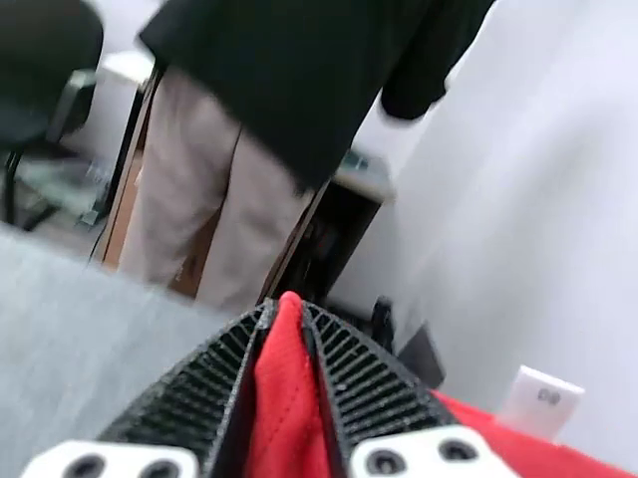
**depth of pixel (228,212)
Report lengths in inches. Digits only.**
34.2

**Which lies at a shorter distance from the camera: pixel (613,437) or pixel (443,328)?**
pixel (613,437)

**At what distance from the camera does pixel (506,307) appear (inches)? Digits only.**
39.3

